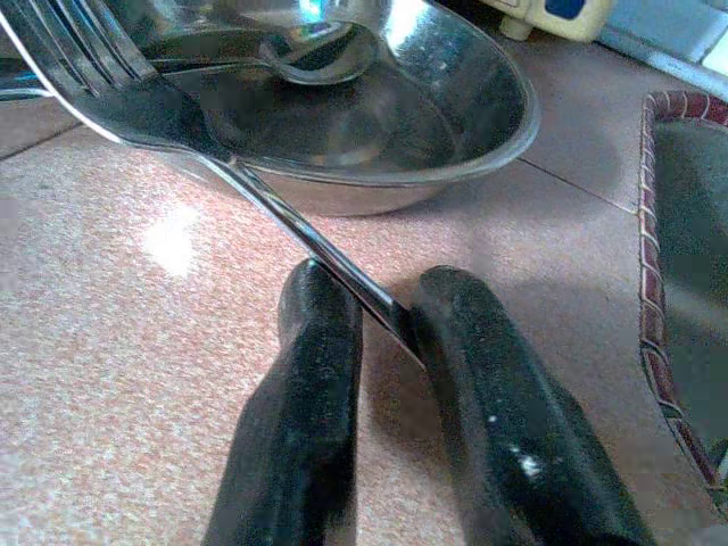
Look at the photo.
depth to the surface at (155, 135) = 0.11 metres
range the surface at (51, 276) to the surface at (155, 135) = 0.04 metres
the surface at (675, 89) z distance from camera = 0.30 metres
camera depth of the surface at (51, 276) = 0.11 metres
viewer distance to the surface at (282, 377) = 0.07 metres
